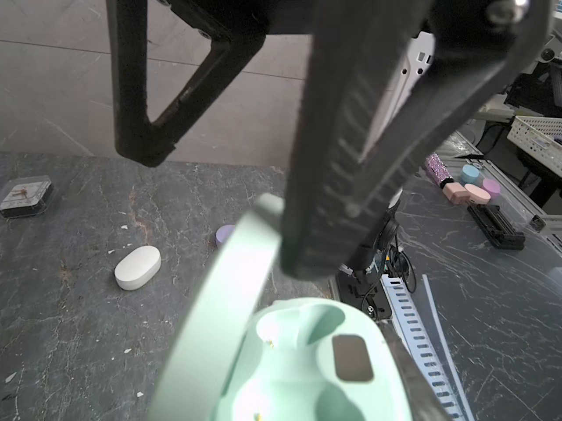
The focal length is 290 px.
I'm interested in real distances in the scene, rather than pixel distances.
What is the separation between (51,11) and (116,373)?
1.795 ft

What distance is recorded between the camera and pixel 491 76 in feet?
0.190

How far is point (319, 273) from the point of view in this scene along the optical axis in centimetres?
6.1

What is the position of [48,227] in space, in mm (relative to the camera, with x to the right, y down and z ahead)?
(-353, 21, 497)

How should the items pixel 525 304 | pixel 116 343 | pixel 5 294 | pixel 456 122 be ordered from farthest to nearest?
pixel 525 304 > pixel 5 294 > pixel 116 343 > pixel 456 122

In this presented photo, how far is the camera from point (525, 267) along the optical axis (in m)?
0.533

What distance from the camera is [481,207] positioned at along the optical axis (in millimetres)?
621

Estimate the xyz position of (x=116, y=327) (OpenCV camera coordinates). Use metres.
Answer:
(-0.197, 0.131, 0.400)

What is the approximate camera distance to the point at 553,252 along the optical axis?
57.0 centimetres

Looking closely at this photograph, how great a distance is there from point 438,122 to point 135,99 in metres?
0.101

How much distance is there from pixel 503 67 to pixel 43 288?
524mm

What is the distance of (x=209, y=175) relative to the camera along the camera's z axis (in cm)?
63.1

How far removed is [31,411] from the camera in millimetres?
338

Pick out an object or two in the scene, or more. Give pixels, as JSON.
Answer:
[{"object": "mint charging case", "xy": [302, 384]}]

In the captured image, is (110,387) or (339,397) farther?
(110,387)

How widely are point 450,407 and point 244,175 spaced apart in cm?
58.6

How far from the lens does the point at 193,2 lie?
111 mm

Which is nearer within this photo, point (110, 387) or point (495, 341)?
point (110, 387)
